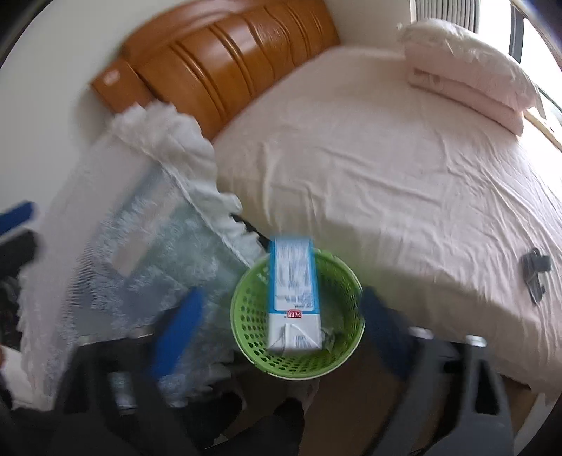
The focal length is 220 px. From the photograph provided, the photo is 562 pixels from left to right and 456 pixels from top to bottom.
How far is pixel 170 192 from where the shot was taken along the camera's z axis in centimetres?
27.7

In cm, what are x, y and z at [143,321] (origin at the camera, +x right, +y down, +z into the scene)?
(-24.4, 16.1, 30.8)

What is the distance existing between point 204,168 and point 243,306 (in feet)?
0.968

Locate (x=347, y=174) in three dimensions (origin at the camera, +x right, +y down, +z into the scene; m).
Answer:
(0.175, -0.147, 0.534)

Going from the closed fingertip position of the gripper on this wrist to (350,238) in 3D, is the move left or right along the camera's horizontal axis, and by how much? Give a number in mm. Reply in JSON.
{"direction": "right", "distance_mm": 152}

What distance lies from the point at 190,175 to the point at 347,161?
1.395 feet

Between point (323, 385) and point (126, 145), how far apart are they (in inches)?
40.13

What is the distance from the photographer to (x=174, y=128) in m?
0.262

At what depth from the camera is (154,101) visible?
545mm

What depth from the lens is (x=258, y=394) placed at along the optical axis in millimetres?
756

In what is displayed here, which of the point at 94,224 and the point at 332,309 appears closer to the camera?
the point at 94,224

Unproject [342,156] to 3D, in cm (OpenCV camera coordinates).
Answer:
(17.4, -21.1, 56.8)

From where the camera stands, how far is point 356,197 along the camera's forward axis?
1.633 ft

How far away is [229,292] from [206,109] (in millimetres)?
645

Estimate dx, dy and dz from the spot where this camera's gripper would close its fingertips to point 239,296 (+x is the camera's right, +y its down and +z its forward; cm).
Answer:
(-8.7, 10.1, 30.6)

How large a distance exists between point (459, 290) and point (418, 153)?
1.328 ft

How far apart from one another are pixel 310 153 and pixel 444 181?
0.398 meters

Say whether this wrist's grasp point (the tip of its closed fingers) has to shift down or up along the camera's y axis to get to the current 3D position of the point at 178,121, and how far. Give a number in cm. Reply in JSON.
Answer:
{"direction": "up", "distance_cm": 20.1}

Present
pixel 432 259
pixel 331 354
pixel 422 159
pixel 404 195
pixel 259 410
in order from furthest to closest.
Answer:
pixel 259 410, pixel 422 159, pixel 404 195, pixel 331 354, pixel 432 259

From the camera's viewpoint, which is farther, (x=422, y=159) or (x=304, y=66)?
(x=304, y=66)

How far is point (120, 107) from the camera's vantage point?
46.3cm

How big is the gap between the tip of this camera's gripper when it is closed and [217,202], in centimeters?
24.6

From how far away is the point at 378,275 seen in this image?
0.422m

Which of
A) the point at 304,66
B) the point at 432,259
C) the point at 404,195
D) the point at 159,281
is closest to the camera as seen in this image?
the point at 159,281

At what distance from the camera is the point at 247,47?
0.656m

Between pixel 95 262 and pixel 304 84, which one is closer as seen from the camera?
pixel 95 262

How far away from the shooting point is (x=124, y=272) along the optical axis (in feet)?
0.819
